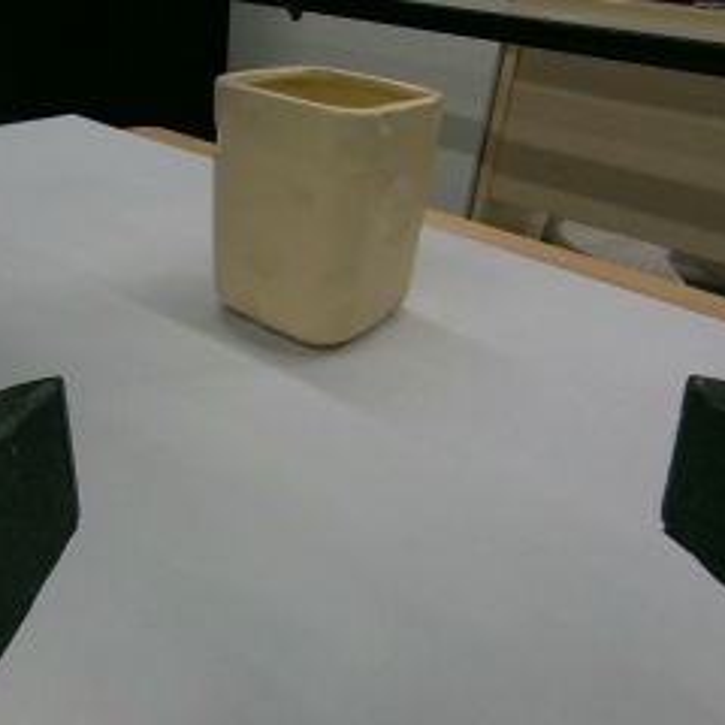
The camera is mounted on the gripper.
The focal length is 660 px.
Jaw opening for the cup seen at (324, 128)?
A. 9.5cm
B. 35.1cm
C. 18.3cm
A
